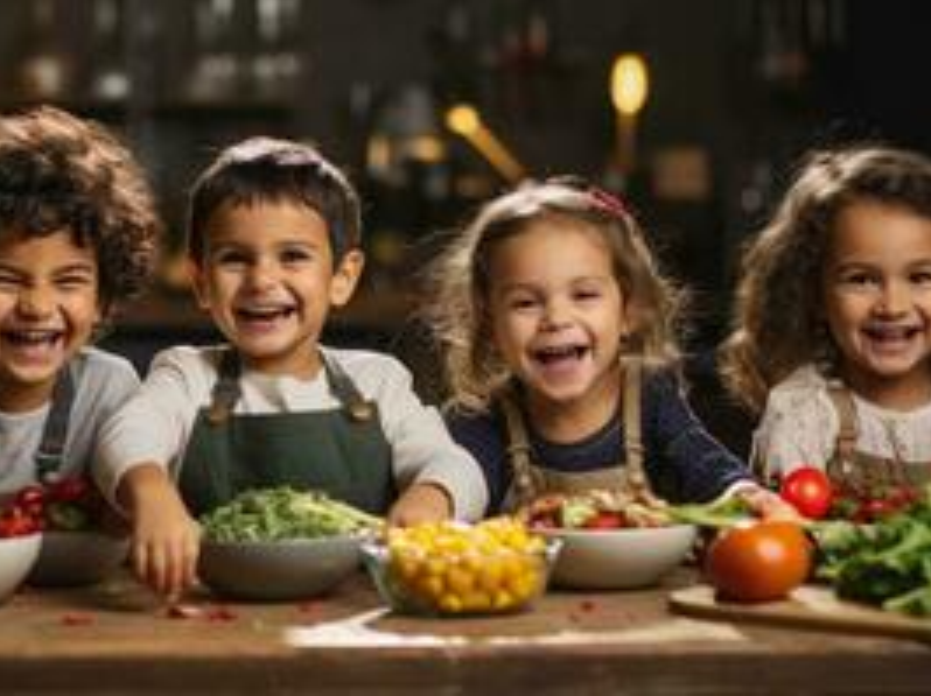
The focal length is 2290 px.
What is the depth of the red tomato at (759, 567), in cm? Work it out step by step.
Opposite edges: (705, 562), (813, 562)
True size ~ 10.9 cm
Size in the image = 813 - 705 = 108 px
Distance from the camera = focal length * true size / size in the image = 2290 * 10.9 / 108 = 231.1 cm
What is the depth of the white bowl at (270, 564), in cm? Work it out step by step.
Opposite edges: (197, 570), (361, 565)
True size ~ 16.9 cm
Size in the image = sqrt((361 - 197)**2 + (570 - 565)**2) = 164 px
Distance from the camera = focal length * true size / size in the image = 2290 * 16.9 / 164 = 236.0 cm
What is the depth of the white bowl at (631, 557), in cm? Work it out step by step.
Opposite edges: (552, 562), (691, 556)
True size ~ 14.8 cm
Size in the image = sqrt((691 - 552)**2 + (562 - 556)**2) = 139 px
Distance from the camera = focal length * true size / size in the image = 2290 * 14.8 / 139 = 243.8 cm
